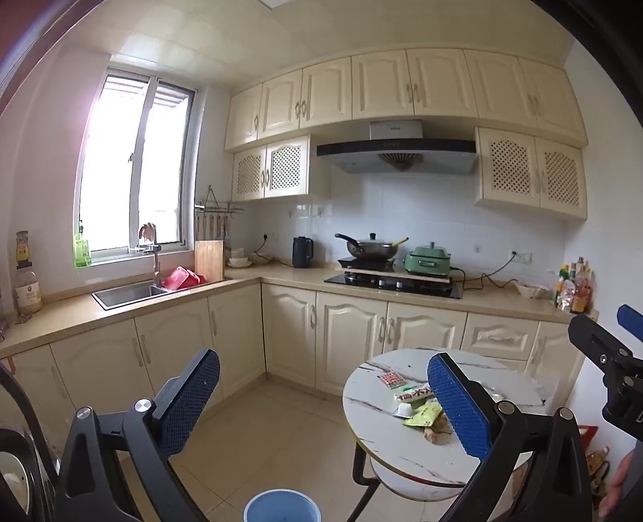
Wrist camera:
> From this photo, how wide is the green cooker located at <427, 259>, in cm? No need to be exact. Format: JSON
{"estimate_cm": 17}
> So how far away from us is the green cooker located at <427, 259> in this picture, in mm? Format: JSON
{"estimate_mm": 1270}
